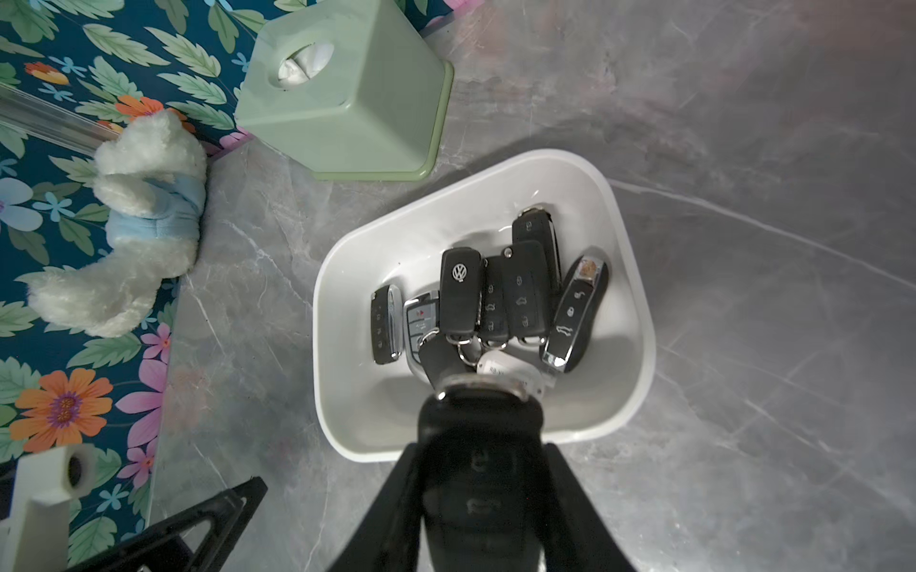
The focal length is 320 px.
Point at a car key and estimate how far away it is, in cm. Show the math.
Pixel: (589, 272)
Endpoints: (557, 369), (594, 257)
Apparent size = √((594 − 557)² + (369 − 257)²) = 118 px
Real size ≈ 7.8 cm
Depth = focal length × real size ÷ apparent size = 320 × 7.8 ÷ 118 = 21.2 cm
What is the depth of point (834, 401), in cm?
17.3
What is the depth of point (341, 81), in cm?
25.4
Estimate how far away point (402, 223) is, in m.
0.260
